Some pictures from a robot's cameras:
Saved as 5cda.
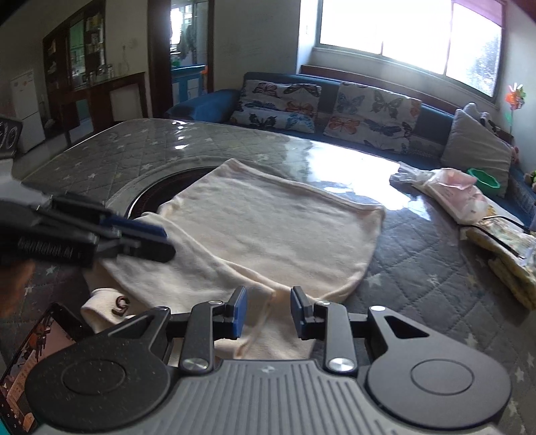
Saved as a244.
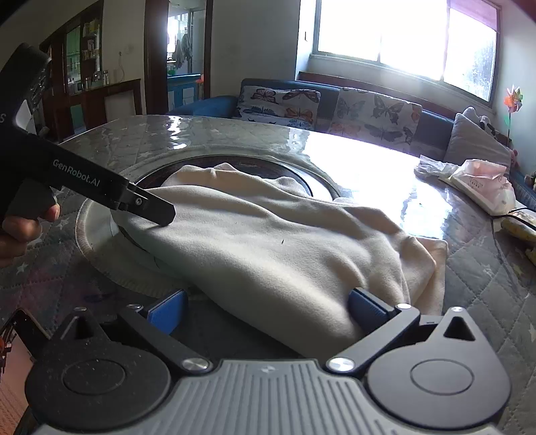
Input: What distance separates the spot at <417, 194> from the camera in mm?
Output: 317 millimeters.
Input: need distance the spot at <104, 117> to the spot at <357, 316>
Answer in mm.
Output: 3368 millimeters.
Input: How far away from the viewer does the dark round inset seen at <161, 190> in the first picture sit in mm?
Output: 385 millimeters.
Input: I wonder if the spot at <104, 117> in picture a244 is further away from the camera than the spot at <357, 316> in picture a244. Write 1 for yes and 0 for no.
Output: 1
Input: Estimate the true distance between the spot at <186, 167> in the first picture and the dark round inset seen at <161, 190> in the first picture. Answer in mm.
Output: 86 millimeters.
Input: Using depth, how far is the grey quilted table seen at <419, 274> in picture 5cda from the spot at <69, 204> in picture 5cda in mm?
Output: 373 millimeters.
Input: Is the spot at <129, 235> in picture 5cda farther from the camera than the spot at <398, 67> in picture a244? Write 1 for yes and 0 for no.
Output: 0
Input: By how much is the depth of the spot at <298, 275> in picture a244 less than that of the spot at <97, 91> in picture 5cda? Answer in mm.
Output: 1682 millimeters.
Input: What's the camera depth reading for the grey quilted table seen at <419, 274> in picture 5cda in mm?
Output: 264 millimeters.
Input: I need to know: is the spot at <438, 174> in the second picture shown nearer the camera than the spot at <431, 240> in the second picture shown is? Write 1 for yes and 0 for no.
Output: 0
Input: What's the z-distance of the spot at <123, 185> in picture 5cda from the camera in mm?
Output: 391 millimeters.
